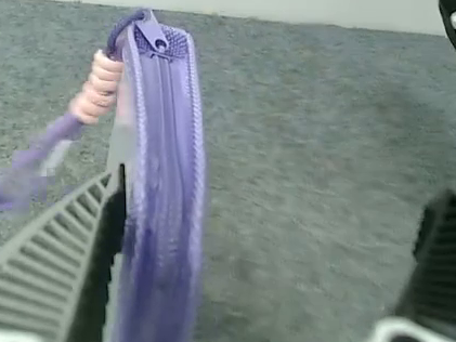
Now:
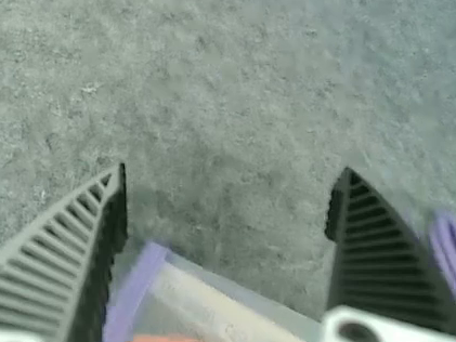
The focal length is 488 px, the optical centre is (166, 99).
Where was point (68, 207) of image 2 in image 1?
on the gripper
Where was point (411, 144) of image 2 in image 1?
[335, 205]
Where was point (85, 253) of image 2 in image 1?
on the gripper
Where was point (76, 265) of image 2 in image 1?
on the gripper
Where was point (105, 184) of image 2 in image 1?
on the gripper
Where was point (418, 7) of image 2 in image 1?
[317, 96]
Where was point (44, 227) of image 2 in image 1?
on the gripper
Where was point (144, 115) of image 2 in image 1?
hidden
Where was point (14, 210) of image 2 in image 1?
hidden
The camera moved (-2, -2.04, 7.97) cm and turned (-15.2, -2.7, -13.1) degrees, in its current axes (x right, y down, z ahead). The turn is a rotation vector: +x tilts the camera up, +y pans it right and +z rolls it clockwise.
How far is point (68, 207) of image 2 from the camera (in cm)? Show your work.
Match in image 1: it moves with the camera, so can't triangulate
Estimated depth: about 11.4 cm
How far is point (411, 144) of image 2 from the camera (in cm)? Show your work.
Match in image 1: (335, 205)
Lens distortion: small
Corrected for the turn = (335, 205) rotated by (15.2, 2.7, 13.1) degrees = (342, 113)
Shift in x = 342 - 411 = -69 px
Pixels from centre = 342 - 166 = 176 px
Depth = (focal length * move right - pixels from centre * move ahead) / shift = (488 * (-2) - 176 * 7.97) / (-69) = (-976 - 1402.72) / (-69) = -2378.72 / (-69) = 34.5 cm
